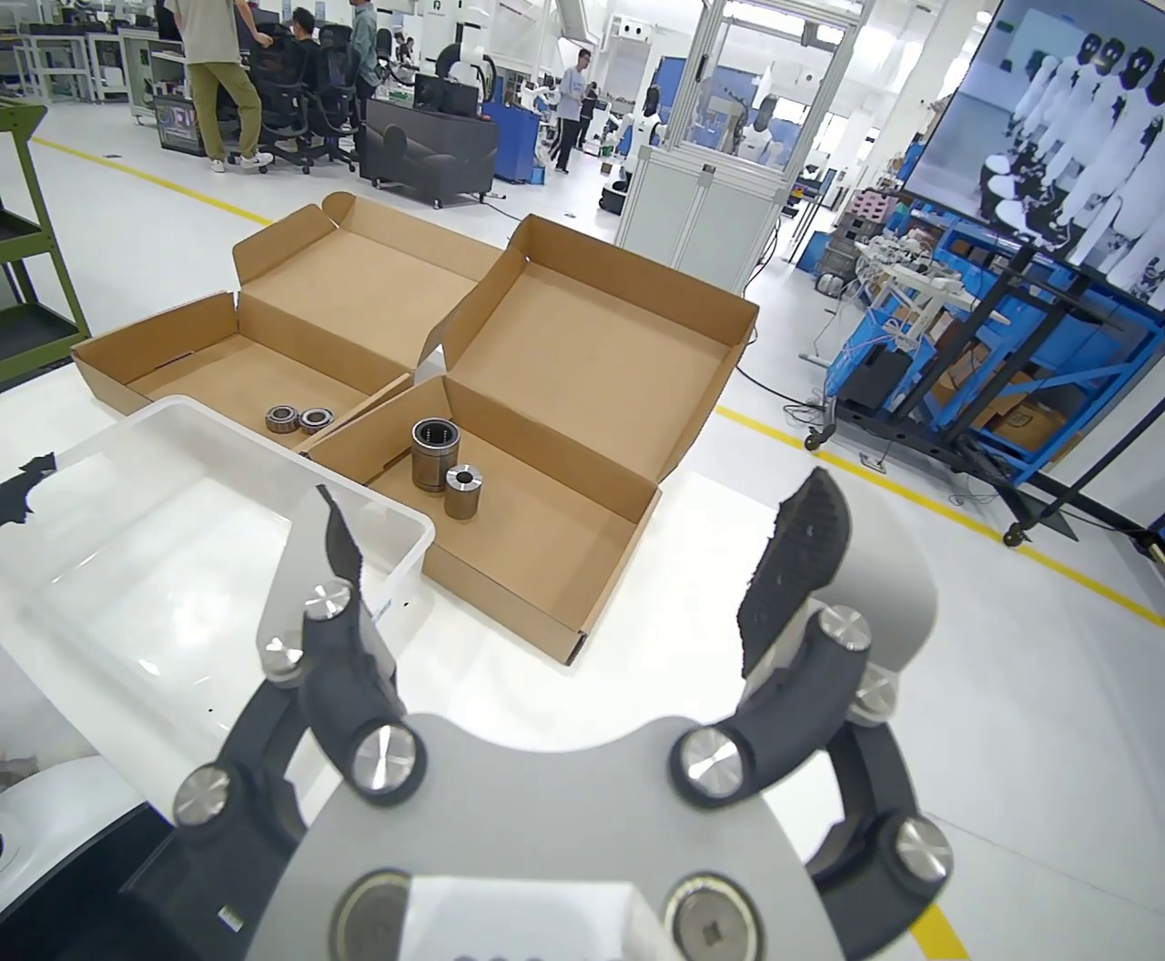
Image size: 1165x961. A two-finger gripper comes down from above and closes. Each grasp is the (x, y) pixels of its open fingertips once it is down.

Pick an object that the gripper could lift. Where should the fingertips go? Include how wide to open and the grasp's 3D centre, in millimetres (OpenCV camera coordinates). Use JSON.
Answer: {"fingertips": [[441, 518], [487, 480]], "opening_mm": 73, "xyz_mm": [-116, 40, 477]}

